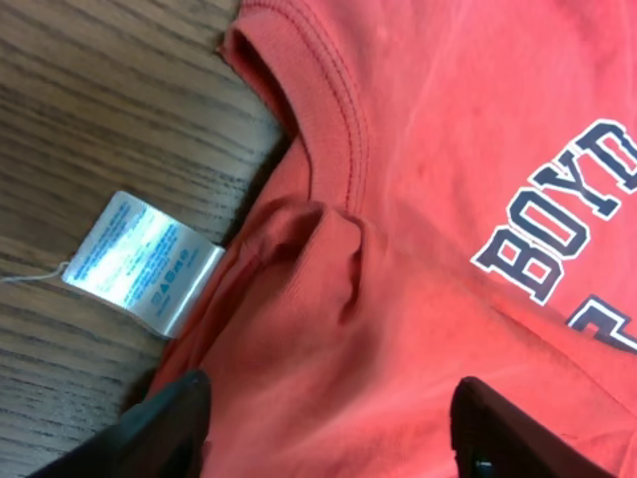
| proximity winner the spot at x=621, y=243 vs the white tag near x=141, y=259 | The white tag near x=141, y=259. |
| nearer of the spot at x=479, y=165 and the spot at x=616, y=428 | The spot at x=479, y=165. |
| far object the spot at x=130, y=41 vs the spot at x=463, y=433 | The spot at x=130, y=41. |
